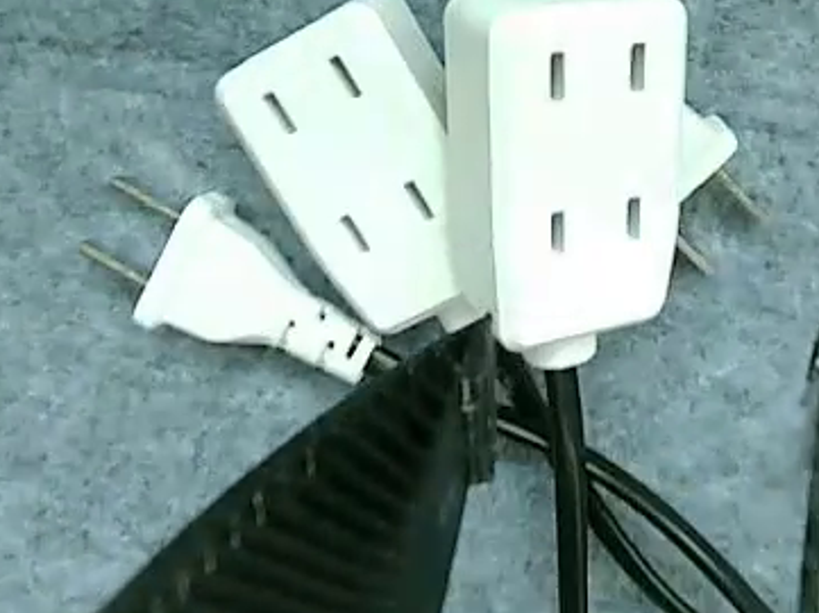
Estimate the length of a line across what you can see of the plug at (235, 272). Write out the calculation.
True size ≈ 2.0 cm
Edges: (216, 342), (248, 226)
Size in pixels = √((248 − 216)² + (342 − 226)²) = 120 px
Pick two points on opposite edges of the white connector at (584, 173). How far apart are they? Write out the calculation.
True size ≈ 3.3 cm
Edges: (450, 173), (677, 173)
Size in pixels = 677 − 450 = 227 px
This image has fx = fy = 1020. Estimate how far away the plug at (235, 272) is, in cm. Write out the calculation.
Distance from the camera = focal length × true size / size in pixels = 1020 × 2.0 / 120 = 17.0 cm
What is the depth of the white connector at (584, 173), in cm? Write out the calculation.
Distance from the camera = focal length × true size / size in pixels = 1020 × 3.3 / 227 = 14.8 cm
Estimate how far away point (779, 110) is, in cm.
16.8
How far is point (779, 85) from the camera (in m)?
0.17
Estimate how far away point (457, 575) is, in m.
0.19
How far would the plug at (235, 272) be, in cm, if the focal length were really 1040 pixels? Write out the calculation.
Distance from the camera = focal length × true size / size in pixels = 1040 × 2.0 / 120 = 17.3 cm
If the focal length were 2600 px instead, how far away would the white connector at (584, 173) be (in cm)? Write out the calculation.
Distance from the camera = focal length × true size / size in pixels = 2600 × 3.3 / 227 = 37.8 cm
